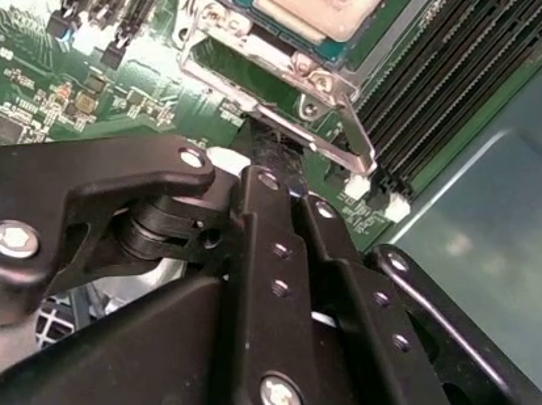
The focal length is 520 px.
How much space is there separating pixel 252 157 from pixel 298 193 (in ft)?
0.060

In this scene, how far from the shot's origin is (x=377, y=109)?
204mm

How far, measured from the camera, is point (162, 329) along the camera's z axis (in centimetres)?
7.3

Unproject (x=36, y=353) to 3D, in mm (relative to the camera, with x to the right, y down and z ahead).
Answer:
(-29, 19, 62)

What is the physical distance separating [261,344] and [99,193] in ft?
0.130

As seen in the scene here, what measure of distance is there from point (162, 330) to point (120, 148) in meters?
0.043

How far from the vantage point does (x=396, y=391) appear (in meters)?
0.076

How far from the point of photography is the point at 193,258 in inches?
4.50

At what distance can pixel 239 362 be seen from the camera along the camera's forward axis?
0.066 metres

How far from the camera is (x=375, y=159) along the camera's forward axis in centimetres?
21.7

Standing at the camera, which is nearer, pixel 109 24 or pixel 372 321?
pixel 372 321

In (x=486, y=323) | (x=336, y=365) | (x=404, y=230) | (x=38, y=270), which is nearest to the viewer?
(x=38, y=270)

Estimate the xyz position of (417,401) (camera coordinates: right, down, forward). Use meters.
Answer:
(0.020, 0.028, 0.076)

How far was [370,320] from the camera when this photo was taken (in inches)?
3.53

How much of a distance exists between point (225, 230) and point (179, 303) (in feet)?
0.118

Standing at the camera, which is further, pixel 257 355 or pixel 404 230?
pixel 404 230

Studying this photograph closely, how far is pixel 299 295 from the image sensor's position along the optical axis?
0.086 meters

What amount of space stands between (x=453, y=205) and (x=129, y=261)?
14.7 centimetres

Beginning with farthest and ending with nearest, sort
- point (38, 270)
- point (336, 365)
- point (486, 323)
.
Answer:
point (486, 323) > point (336, 365) > point (38, 270)

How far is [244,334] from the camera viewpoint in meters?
0.071

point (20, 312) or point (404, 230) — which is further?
point (404, 230)

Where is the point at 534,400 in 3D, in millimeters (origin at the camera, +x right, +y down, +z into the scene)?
(47, 36, 100)
